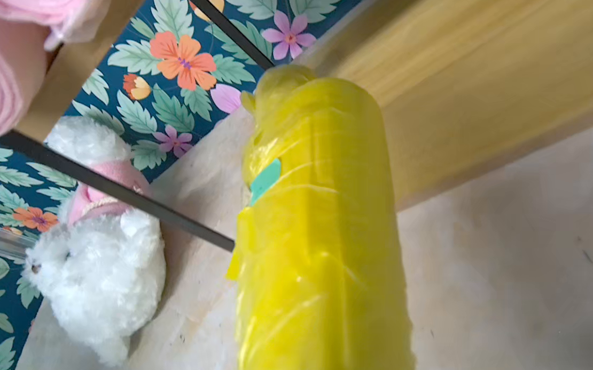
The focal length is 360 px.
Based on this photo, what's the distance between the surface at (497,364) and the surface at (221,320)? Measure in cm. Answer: It's about 21.0 centimetres.
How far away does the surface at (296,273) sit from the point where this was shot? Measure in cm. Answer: About 8.0 centimetres from the camera.
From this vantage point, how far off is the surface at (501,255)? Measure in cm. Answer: About 16.4 centimetres.
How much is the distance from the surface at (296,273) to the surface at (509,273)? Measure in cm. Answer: roughly 12.6 centimetres
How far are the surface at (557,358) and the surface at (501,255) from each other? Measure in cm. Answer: ~4.5 centimetres
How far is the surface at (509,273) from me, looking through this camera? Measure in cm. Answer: Its depth is about 15.8 centimetres.
